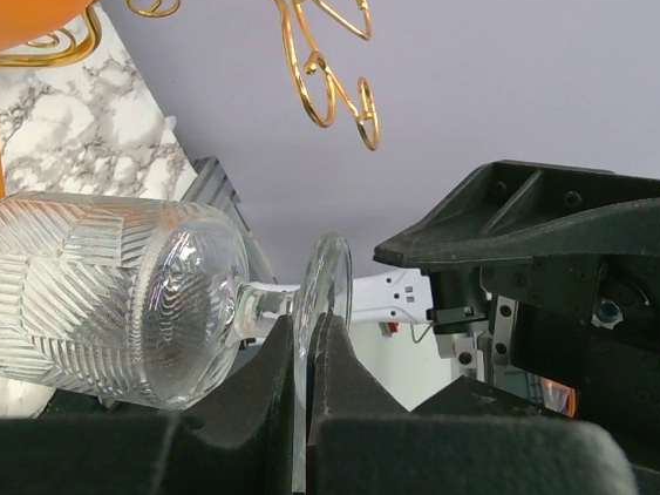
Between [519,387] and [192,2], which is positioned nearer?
[519,387]

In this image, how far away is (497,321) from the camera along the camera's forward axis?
24.7 centimetres

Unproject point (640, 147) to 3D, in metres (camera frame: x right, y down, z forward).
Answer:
(0.407, -0.131, 0.660)

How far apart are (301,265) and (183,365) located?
30.80 inches

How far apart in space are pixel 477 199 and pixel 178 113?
0.633 m

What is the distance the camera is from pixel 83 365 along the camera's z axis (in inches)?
5.18

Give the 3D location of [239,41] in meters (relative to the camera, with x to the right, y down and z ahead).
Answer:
(-0.117, -0.266, 0.663)

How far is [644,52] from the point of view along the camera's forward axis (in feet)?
1.925

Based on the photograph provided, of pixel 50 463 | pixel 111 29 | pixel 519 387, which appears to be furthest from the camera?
pixel 111 29

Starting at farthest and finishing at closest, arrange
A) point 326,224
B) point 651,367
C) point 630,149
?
point 326,224
point 630,149
point 651,367

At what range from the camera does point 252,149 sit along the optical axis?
0.772m

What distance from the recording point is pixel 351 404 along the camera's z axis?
0.080 m

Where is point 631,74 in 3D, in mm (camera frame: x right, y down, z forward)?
(361, -207, 605)

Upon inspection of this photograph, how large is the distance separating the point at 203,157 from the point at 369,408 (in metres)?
0.762

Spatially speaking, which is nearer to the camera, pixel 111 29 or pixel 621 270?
pixel 621 270

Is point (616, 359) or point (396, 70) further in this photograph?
point (396, 70)

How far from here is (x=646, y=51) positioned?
0.586 metres

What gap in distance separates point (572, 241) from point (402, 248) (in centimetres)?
5.6

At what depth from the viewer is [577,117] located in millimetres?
651

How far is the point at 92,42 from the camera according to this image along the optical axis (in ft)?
1.136

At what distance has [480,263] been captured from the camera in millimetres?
169

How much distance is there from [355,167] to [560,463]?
0.740m

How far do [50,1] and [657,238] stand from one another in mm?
250
